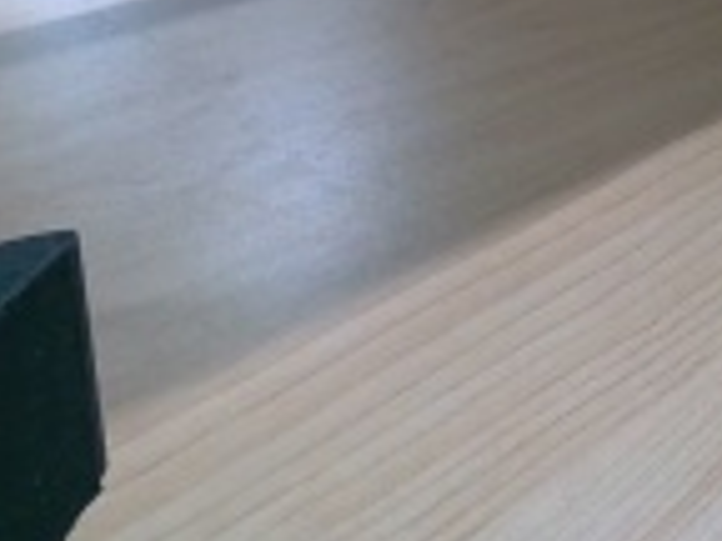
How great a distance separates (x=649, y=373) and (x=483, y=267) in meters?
0.067

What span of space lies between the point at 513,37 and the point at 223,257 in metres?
0.204

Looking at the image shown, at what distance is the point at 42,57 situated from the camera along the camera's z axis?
469mm

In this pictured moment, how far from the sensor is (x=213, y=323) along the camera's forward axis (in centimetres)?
32.9

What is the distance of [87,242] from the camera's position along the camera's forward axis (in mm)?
362

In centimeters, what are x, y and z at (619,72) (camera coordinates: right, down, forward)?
(11.3, -8.7, 46.4)

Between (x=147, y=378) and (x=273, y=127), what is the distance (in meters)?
0.141

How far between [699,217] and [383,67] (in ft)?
0.516

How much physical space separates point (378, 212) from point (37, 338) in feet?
0.968

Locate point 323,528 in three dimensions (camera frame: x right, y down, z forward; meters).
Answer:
(-0.008, 0.061, 0.266)

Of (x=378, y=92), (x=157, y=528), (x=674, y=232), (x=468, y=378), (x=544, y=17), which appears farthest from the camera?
(x=544, y=17)

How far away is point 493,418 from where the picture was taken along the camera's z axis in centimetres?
29.5

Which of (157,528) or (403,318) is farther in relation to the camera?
(403,318)

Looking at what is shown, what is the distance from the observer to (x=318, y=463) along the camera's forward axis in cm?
28.3

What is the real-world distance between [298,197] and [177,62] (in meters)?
0.116

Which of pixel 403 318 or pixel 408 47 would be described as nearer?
pixel 403 318

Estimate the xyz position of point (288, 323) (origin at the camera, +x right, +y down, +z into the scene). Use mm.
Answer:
(-20, 15, 329)

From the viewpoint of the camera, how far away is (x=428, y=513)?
26.9 cm

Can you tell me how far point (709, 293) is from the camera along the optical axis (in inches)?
13.34

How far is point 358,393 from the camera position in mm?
305

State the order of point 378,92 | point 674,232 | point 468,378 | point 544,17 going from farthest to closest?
point 544,17, point 378,92, point 674,232, point 468,378

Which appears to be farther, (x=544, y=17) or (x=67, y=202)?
(x=544, y=17)

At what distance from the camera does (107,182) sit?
391 mm
